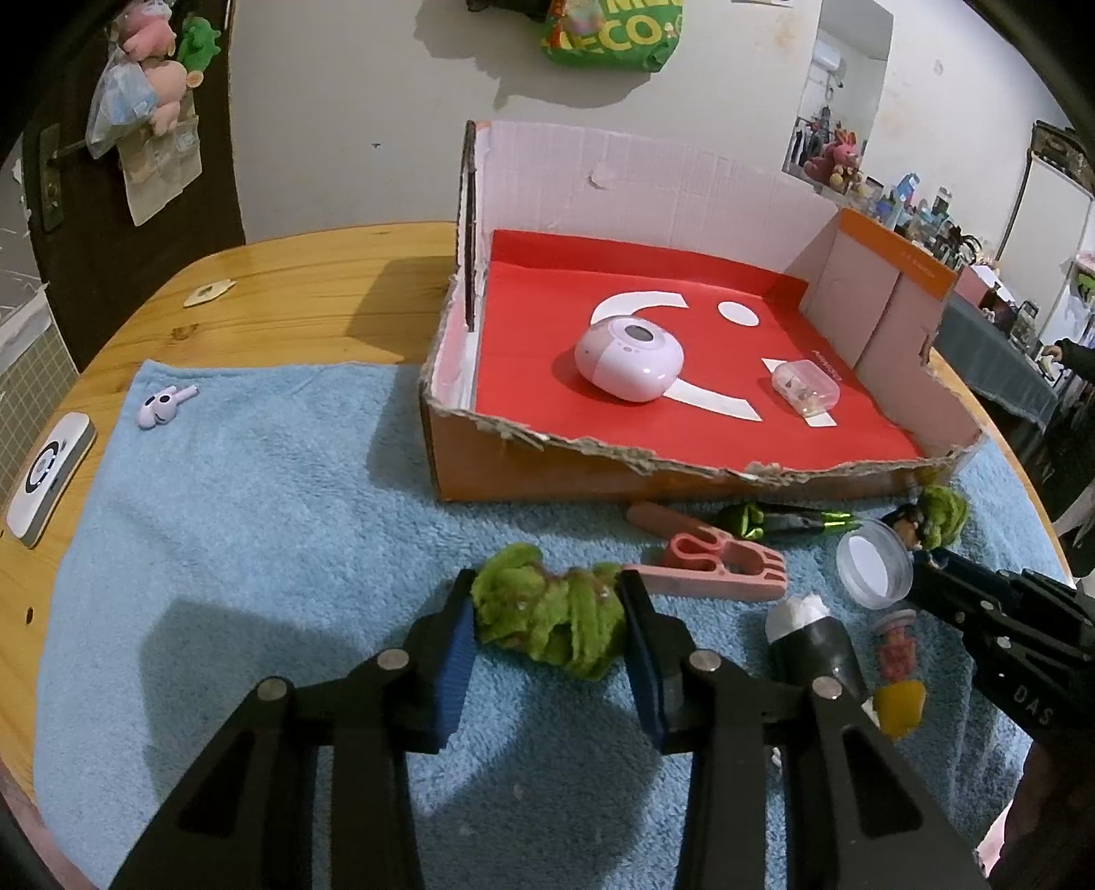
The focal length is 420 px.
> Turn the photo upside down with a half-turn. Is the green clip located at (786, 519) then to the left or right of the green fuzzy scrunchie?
Left.
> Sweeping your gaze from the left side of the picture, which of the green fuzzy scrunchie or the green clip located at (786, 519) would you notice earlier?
The green fuzzy scrunchie.
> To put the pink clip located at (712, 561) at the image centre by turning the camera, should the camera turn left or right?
Right.
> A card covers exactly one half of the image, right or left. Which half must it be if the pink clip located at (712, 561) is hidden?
Right.
